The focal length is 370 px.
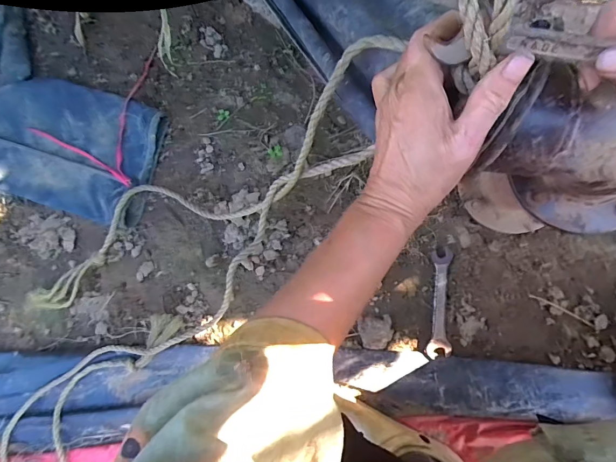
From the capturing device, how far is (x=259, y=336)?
0.723 feet

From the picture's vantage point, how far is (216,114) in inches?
22.73

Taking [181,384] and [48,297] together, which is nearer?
[181,384]

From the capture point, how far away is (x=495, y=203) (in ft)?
1.777

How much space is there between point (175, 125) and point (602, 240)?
25.91 inches

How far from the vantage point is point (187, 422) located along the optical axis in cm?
18.1

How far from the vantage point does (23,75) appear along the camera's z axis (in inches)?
22.95

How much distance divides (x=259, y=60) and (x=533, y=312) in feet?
1.823

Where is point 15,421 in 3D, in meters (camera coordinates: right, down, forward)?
(-0.473, 0.309, 0.578)

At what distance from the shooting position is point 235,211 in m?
0.577

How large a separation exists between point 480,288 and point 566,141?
1.058 feet

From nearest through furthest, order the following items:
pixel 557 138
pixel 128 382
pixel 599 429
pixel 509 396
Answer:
pixel 599 429
pixel 557 138
pixel 509 396
pixel 128 382

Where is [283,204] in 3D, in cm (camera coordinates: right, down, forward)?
(-3.9, -4.1, 57.3)

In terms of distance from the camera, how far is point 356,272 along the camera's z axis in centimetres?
23.8

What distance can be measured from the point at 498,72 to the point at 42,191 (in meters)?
0.657

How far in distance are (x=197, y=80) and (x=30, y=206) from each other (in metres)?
0.352

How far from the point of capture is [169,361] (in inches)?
23.17

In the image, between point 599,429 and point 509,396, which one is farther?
point 509,396

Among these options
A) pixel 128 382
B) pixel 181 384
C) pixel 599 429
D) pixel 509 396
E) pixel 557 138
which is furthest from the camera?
pixel 128 382

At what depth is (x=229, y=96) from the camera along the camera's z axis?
0.583 meters

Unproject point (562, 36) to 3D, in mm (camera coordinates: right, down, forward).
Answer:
(139, -106, 210)

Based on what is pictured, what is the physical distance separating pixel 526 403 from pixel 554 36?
50.3 centimetres

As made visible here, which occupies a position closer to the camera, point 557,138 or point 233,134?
point 557,138
